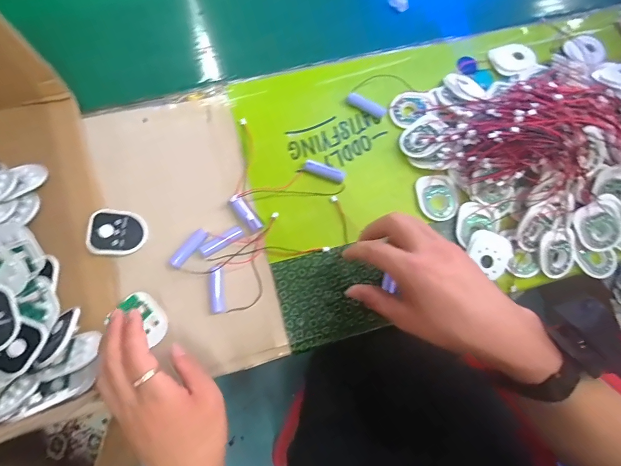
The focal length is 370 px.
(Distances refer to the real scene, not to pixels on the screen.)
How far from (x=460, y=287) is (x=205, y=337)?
0.266 metres

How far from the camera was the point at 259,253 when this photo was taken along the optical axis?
0.428 m

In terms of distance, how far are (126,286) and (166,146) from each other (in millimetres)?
174

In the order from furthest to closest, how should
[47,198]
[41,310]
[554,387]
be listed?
[47,198] > [41,310] > [554,387]

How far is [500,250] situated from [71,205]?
1.615ft

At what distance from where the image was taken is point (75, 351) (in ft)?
1.215

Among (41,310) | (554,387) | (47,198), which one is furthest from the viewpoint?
(47,198)

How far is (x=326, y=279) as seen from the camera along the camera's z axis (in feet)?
1.397

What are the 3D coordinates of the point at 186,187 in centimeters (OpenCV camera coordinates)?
(-15.0, -5.6, 45.3)

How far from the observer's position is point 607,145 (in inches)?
16.94

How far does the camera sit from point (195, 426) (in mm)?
307

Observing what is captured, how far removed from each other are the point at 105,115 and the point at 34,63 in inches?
3.24

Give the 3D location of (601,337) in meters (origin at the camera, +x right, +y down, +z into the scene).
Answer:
(0.227, 0.081, 0.287)

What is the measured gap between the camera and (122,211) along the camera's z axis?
16.81 inches

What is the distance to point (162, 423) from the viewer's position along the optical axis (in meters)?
0.295

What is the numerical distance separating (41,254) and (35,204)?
6.1 cm

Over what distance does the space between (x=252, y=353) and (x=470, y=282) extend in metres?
0.237

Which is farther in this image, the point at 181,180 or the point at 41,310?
the point at 181,180

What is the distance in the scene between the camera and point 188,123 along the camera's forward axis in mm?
467

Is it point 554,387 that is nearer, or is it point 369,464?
point 554,387

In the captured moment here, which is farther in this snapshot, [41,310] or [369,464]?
[369,464]

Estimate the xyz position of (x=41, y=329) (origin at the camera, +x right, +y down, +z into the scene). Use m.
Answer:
(-0.252, 0.091, 0.351)

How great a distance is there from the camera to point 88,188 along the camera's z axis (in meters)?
0.432
